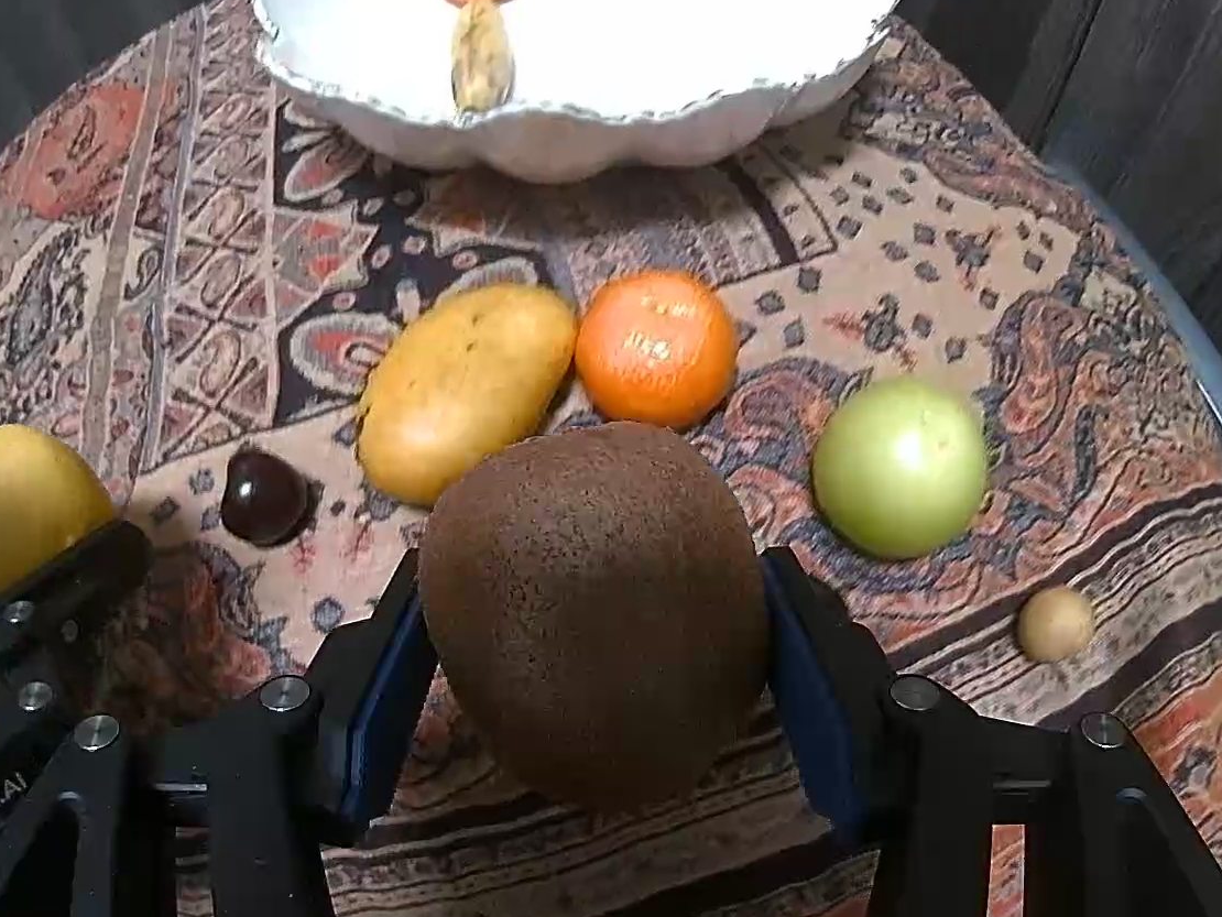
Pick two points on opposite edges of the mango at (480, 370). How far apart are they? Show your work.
Physical span ≈ 7.5 cm
Opposite edges: (356, 455), (574, 307)
Span in the image = sqrt((574 - 356)^2 + (455 - 307)^2) = 263 px
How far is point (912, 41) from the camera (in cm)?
31.2
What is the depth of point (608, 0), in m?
0.321
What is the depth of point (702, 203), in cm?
24.8
